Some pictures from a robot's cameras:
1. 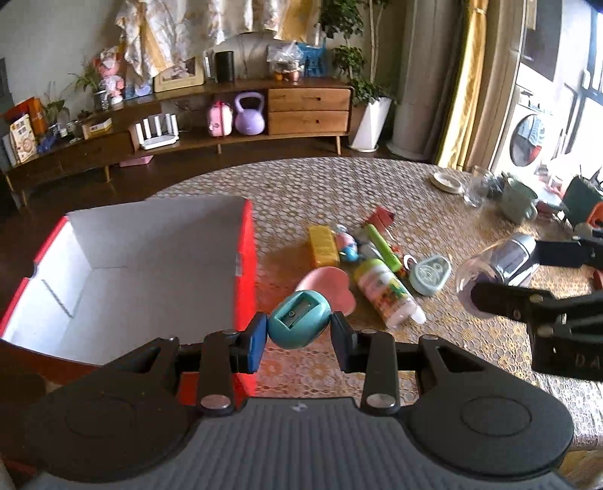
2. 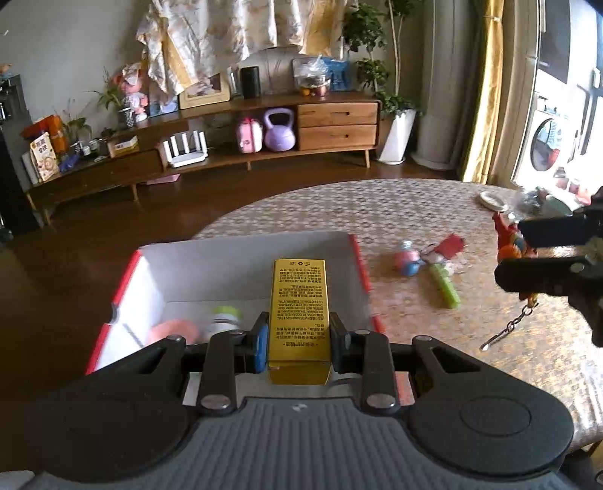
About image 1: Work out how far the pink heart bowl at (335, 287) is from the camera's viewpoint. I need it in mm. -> 345 mm
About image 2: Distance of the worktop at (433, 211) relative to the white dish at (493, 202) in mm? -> 196 mm
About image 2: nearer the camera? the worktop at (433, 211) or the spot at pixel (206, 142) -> the worktop at (433, 211)
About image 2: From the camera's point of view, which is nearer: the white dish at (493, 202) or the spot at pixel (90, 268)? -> the white dish at (493, 202)
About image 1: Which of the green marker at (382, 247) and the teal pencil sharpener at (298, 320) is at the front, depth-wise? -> the teal pencil sharpener
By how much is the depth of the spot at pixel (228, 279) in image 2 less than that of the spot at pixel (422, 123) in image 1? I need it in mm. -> 1246 mm
